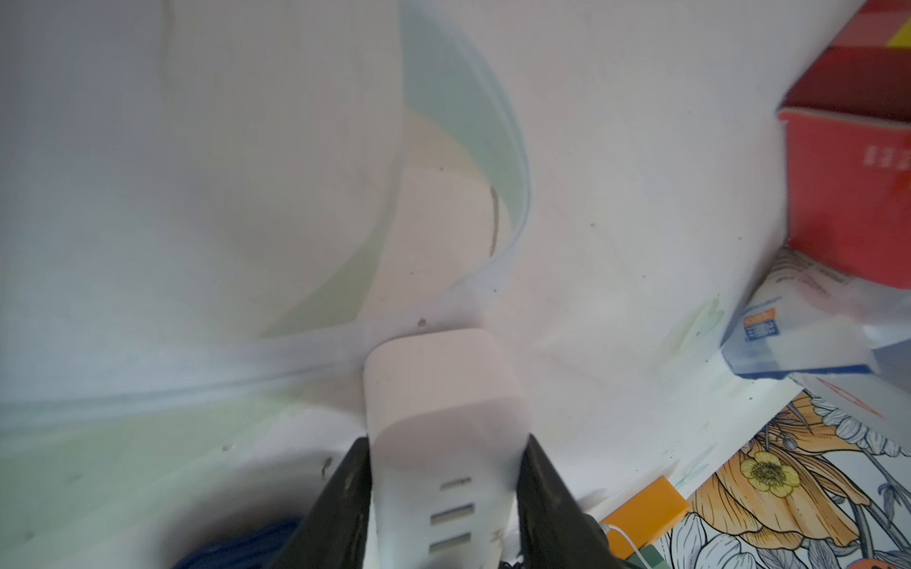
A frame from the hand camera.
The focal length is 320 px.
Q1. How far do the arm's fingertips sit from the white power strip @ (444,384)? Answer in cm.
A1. The white power strip @ (444,384) lies roughly 3.3 cm from the fingertips.

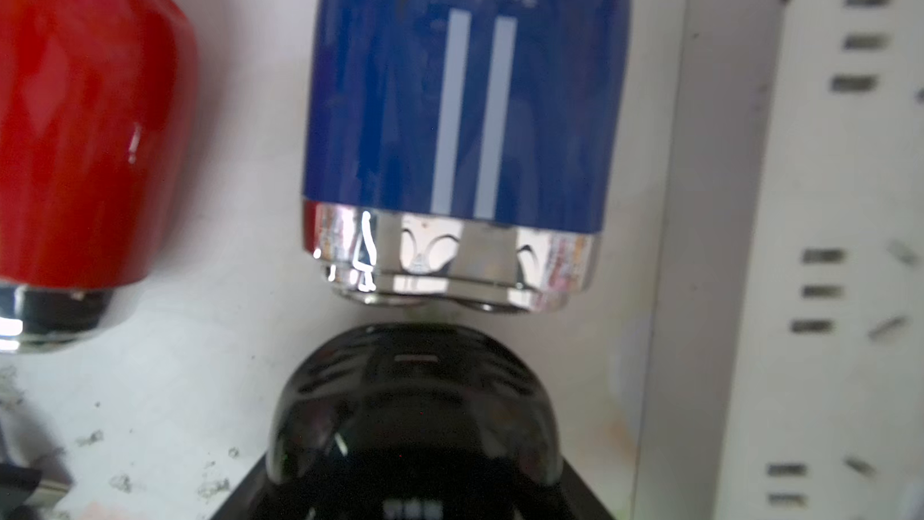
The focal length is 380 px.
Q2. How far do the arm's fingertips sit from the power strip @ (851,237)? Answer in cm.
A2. The power strip @ (851,237) lies roughly 9.8 cm from the fingertips.

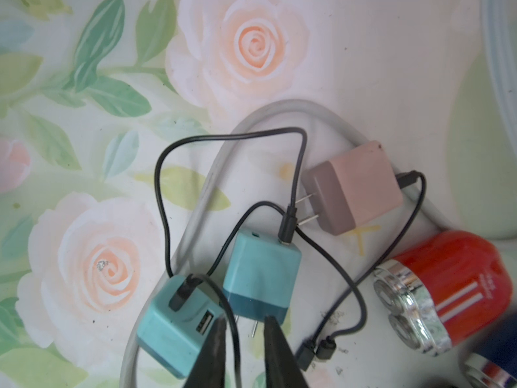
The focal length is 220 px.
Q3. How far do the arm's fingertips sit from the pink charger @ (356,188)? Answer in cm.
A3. The pink charger @ (356,188) lies roughly 8.9 cm from the fingertips.

